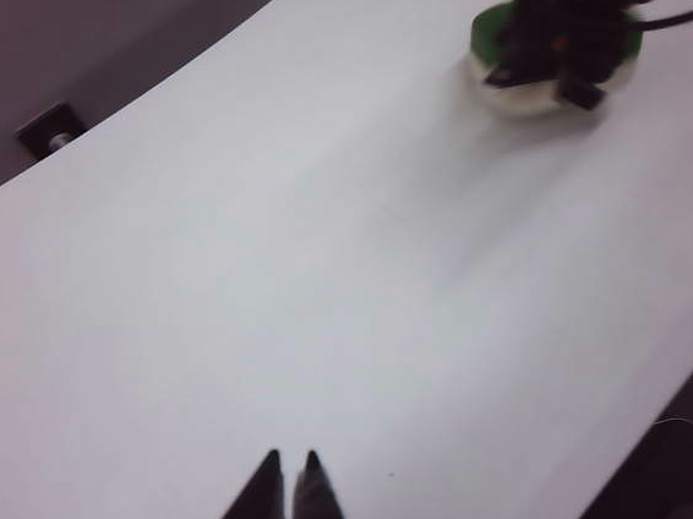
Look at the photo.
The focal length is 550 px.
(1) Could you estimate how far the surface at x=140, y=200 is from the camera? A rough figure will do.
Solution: 0.42 m
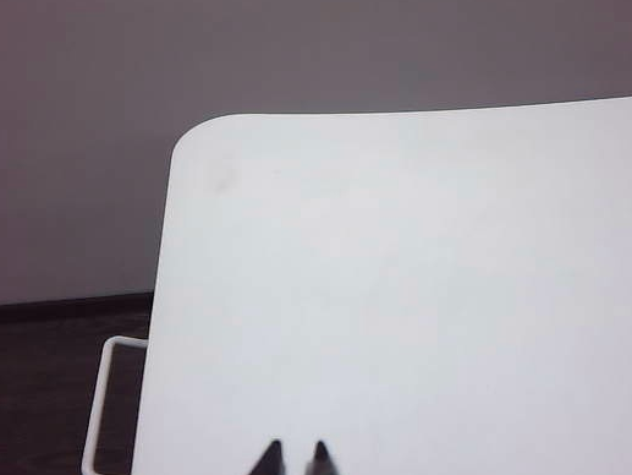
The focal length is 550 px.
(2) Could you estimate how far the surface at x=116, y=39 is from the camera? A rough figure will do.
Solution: 0.73 m
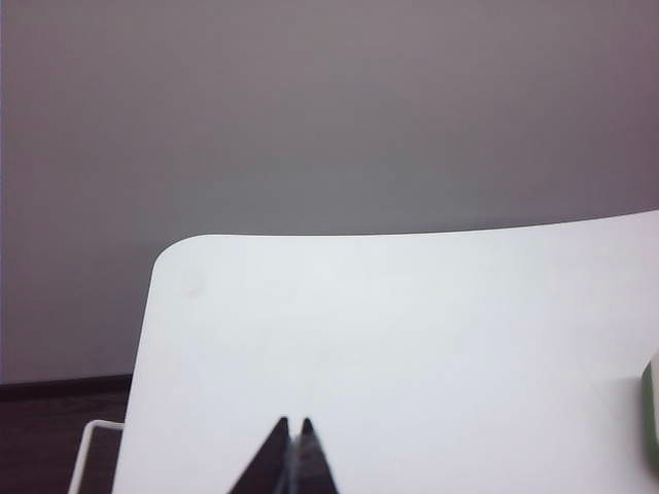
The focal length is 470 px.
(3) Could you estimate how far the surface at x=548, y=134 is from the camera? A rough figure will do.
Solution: 0.81 m
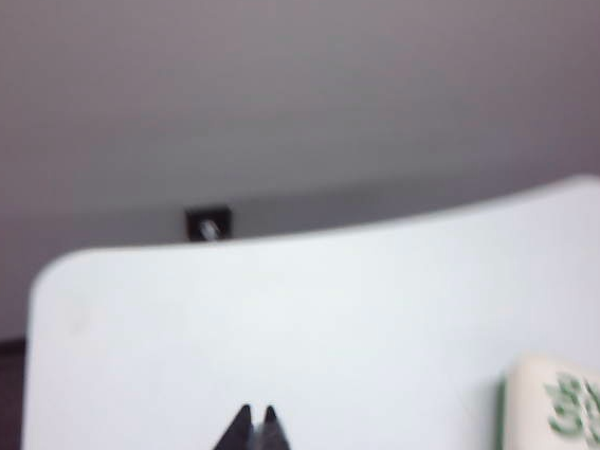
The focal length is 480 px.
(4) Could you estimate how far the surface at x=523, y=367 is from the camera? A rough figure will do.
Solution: 0.38 m
